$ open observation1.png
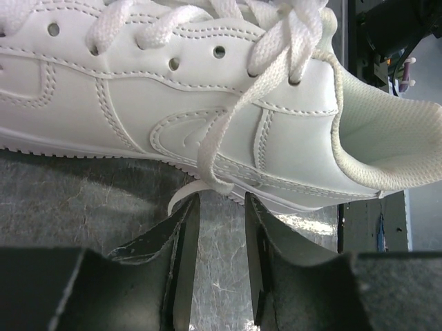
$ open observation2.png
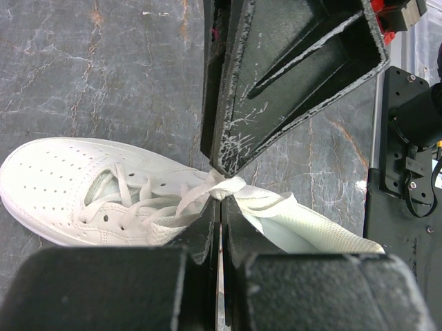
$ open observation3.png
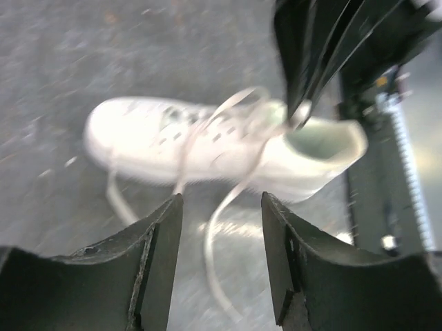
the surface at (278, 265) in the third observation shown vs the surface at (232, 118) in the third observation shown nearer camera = surface at (278, 265) in the third observation shown
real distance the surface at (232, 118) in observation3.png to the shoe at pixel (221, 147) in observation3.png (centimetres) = 2.9
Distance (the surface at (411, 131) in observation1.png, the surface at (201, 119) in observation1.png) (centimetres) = 11.5
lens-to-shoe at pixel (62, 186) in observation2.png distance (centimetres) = 18.4
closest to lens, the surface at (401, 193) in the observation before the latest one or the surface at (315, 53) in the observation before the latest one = surface at (315, 53) in the observation before the latest one
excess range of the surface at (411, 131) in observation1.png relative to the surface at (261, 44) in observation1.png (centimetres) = 5.7
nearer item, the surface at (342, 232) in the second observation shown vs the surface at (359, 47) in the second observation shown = surface at (359, 47) in the second observation shown
